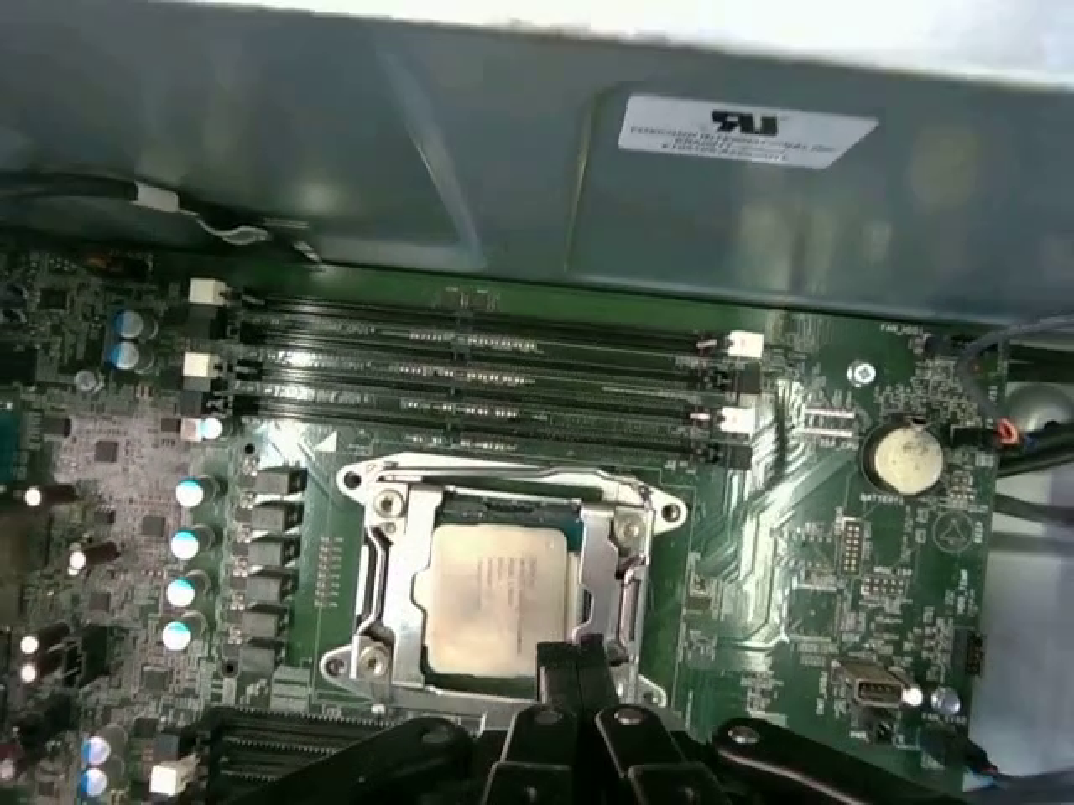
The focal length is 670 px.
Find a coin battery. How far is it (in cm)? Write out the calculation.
Pixel: (893, 455)
Opposite edges: (863, 460), (943, 460)
Apparent span = 943 - 863 = 80 px
Physical span ≈ 2.3 cm
Depth = focal length * physical span / apparent span = 670 * 2.3 / 80 = 19.3 cm
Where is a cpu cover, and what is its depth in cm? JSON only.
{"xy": [630, 544], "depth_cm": 19.0}
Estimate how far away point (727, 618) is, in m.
0.197
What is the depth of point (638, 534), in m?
0.190
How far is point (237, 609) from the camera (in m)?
0.197
